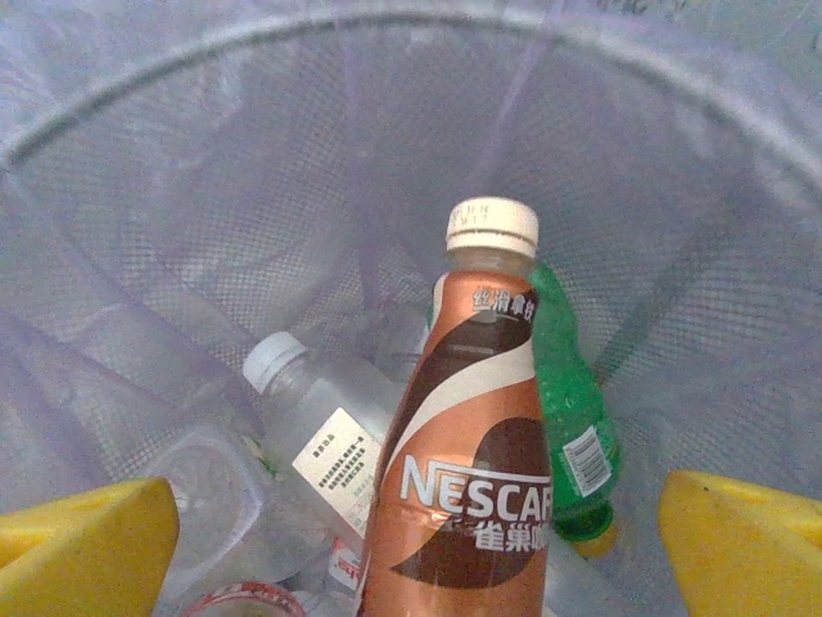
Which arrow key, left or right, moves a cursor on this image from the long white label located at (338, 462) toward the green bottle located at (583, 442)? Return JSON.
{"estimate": "right"}
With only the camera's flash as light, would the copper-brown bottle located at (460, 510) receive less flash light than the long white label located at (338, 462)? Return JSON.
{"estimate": "no"}
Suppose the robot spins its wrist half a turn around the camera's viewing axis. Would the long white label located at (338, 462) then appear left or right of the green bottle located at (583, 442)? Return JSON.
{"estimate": "right"}
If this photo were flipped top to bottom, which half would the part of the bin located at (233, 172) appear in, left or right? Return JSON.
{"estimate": "left"}
